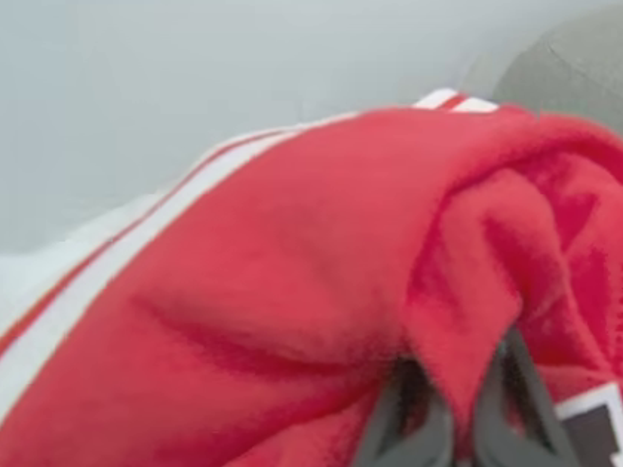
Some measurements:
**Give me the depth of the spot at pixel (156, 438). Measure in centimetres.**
9.9 centimetres.

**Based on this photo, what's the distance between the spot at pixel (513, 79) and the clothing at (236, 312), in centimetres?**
50.3 centimetres.

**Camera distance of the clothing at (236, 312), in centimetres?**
9.9 centimetres.

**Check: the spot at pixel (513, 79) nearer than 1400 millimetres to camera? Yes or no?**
Yes.

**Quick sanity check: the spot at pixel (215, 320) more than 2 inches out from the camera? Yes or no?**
Yes.

